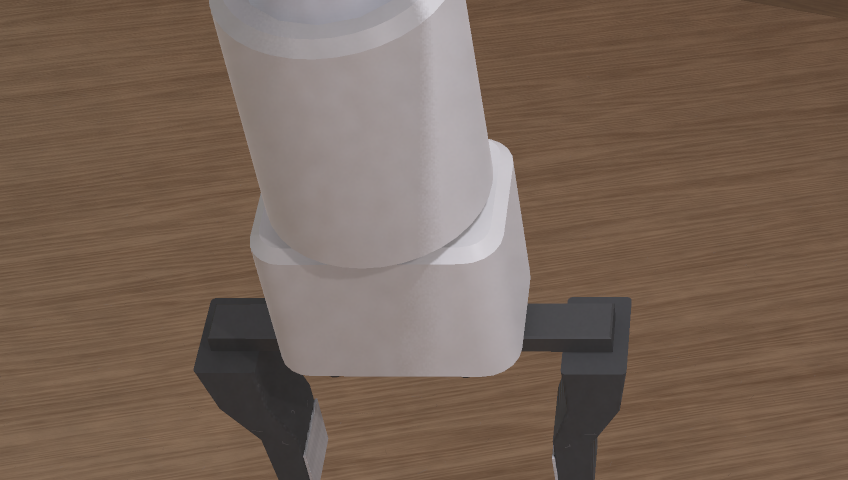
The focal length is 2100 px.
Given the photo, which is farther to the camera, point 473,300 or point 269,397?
point 269,397

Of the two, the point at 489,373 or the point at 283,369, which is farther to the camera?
the point at 283,369

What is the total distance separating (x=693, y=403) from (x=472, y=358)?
196.0cm

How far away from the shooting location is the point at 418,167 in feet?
1.552

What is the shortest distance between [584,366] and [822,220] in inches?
93.34

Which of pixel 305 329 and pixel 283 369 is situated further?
pixel 283 369

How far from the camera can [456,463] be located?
7.709 ft

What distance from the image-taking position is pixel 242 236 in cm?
284.0

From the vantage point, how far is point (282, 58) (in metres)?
0.447

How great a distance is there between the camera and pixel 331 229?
0.484 metres

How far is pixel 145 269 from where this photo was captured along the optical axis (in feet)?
9.063

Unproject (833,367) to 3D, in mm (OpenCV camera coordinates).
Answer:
(491, 153, 2516)

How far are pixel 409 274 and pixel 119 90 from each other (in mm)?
2828

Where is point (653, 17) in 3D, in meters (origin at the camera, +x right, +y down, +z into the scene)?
(0.383, -0.372, 3.508)

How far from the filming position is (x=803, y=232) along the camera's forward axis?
9.259 feet

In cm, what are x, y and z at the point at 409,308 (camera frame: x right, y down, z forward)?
(-0.4, 1.7, 51.0)

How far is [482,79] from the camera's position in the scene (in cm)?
329.3

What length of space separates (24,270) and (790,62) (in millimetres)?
1284

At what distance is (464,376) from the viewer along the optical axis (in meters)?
0.527

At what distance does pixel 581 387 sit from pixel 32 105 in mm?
2783

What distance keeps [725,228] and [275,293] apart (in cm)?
236.5
